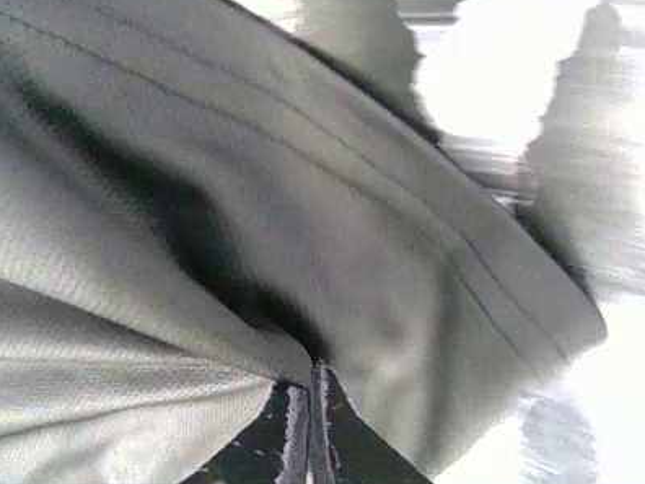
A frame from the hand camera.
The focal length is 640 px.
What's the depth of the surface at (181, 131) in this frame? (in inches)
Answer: About 5 inches.
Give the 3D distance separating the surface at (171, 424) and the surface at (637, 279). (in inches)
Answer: About 5 inches.
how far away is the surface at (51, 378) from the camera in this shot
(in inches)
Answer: About 7 inches.
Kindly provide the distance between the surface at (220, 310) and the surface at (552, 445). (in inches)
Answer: About 4 inches.
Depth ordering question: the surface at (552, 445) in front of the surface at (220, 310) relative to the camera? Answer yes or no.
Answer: No.
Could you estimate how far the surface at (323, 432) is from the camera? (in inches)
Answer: About 4 inches.
